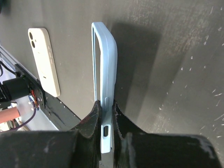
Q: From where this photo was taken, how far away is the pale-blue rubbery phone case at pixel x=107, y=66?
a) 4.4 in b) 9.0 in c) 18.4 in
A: a) 4.4 in
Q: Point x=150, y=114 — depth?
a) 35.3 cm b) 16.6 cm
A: b) 16.6 cm
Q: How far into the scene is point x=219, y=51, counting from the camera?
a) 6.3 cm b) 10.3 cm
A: b) 10.3 cm
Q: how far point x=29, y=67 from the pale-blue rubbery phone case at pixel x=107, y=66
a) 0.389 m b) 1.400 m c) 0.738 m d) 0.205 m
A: a) 0.389 m
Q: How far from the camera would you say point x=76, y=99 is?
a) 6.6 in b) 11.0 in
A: b) 11.0 in
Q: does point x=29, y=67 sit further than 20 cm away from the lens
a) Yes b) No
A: a) Yes
